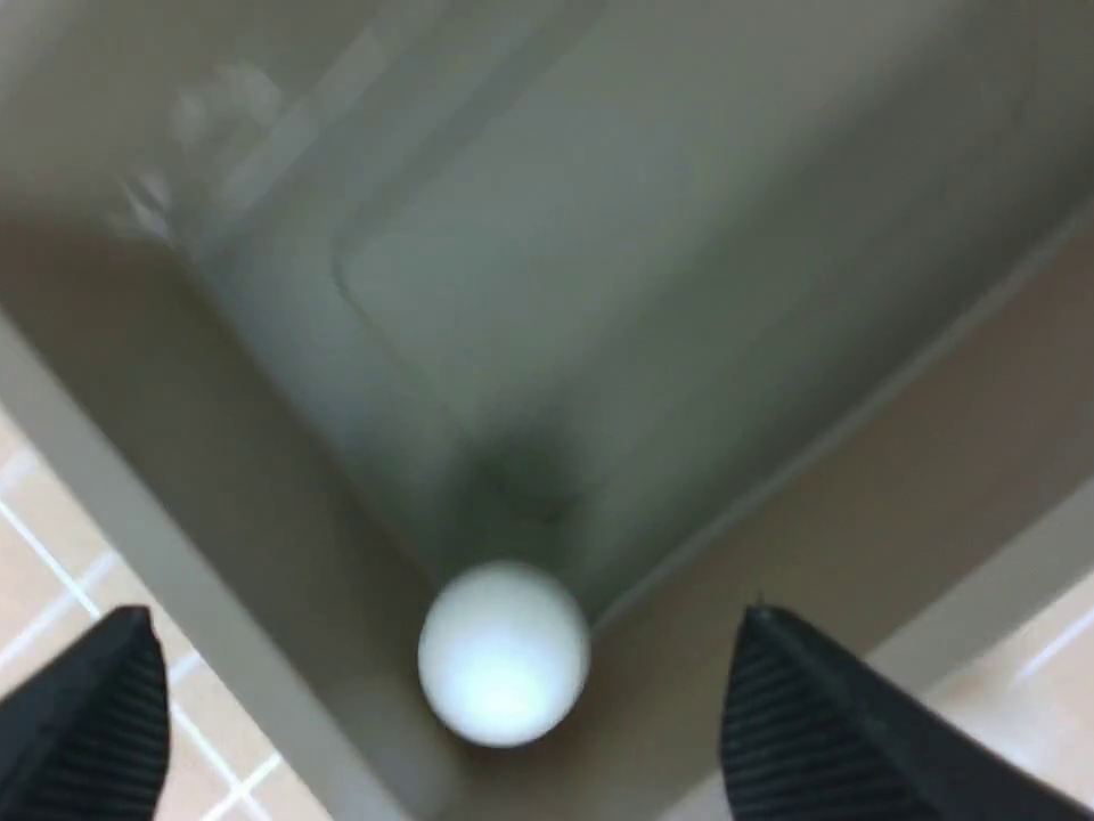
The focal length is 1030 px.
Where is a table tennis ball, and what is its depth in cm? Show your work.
Position in the image: (506, 636)
Edge pixels: (439, 717), (565, 591)
Span in the image = √((565 − 439)² + (717 − 591)²) = 178 px
Physical span ≈ 4.2 cm
Depth = focal length × physical span / span in the image = 1030 × 4.2 / 178 = 24.3 cm
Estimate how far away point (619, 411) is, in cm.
29.6
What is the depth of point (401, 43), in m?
0.29
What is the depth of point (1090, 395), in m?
0.22
